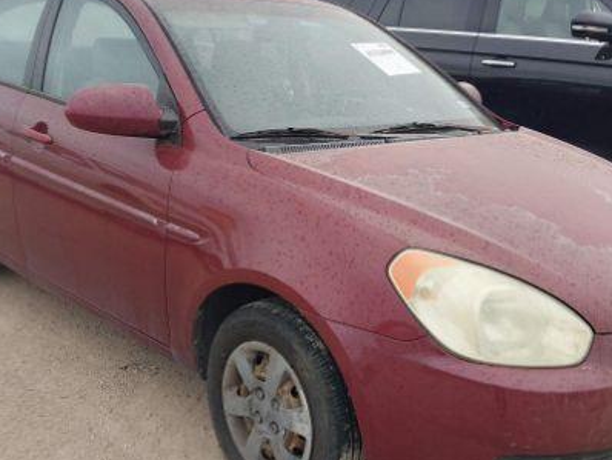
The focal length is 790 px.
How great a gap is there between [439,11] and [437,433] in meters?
4.74

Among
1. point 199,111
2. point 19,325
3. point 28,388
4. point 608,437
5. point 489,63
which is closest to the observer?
point 608,437

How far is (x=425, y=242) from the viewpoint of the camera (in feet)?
6.88

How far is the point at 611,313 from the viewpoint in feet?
6.65

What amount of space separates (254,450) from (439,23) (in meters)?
4.43

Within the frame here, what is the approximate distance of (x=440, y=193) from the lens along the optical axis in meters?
2.35

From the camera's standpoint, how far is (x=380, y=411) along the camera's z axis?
2051mm

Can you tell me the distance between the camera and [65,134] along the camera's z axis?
3135mm

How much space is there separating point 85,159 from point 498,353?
179 centimetres

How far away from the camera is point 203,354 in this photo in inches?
106

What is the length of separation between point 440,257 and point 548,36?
4.01 meters

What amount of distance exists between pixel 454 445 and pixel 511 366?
0.25m

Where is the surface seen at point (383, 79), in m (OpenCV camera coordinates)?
(0.32, -0.62, 3.22)

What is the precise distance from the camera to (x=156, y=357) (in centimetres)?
350

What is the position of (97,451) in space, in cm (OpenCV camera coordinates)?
(-73, 78, 280)

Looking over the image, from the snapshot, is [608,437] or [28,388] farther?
[28,388]

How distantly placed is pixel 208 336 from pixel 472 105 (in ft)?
5.41

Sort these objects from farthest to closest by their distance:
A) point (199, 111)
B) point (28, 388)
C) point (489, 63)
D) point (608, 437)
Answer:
point (489, 63)
point (28, 388)
point (199, 111)
point (608, 437)

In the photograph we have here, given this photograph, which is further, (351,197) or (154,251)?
(154,251)

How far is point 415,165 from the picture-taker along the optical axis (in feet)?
8.42

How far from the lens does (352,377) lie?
2090mm

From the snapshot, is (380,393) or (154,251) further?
(154,251)

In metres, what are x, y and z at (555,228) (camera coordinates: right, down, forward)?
(0.73, 0.00, 2.25)
